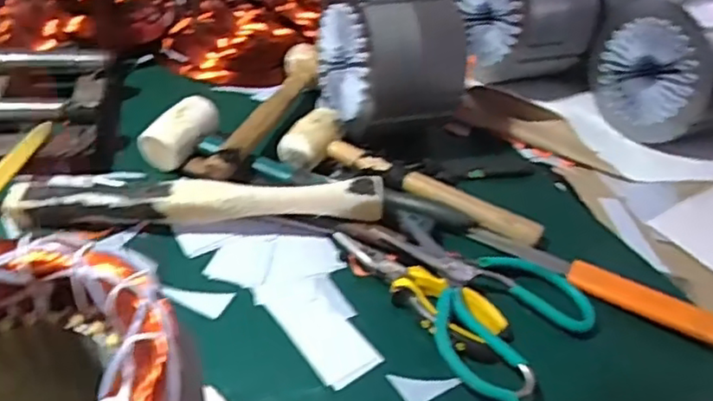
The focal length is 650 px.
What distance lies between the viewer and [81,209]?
54.1 cm

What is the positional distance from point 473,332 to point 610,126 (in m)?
0.433

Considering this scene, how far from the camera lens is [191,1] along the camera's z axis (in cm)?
84.8

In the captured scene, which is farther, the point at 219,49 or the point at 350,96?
the point at 219,49

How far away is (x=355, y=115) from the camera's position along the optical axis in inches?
25.86

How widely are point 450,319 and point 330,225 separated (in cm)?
13.1

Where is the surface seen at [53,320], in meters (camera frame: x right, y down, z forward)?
(-0.153, 0.060, 0.314)

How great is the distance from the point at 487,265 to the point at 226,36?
46.8 centimetres

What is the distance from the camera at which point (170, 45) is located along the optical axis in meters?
0.783

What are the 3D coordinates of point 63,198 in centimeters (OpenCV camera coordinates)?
(-25.2, -0.2, 53.6)

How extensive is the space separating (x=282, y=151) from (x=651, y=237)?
0.365m

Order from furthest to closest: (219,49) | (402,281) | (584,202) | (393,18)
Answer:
(219,49) > (584,202) > (393,18) > (402,281)

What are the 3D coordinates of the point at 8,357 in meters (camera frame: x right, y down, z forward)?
(-0.179, 0.080, 0.317)

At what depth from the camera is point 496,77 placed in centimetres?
84.5

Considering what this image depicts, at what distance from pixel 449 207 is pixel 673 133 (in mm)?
315

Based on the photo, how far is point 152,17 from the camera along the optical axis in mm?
814

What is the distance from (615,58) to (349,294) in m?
0.474

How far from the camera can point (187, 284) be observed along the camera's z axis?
52.8 centimetres

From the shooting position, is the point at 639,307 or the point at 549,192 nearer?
the point at 639,307

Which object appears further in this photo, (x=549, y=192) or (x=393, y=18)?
(x=549, y=192)

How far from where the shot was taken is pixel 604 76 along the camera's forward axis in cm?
81.4

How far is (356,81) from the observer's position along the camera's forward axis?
2.122 ft

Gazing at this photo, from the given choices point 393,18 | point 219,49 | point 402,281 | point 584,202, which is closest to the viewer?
point 402,281
